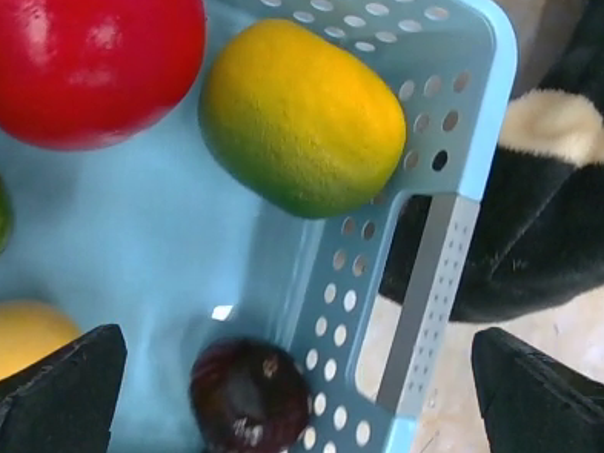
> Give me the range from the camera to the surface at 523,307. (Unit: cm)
25.8 cm
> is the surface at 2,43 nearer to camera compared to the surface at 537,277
yes
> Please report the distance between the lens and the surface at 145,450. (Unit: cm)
24.7 cm
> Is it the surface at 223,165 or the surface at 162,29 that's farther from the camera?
the surface at 223,165
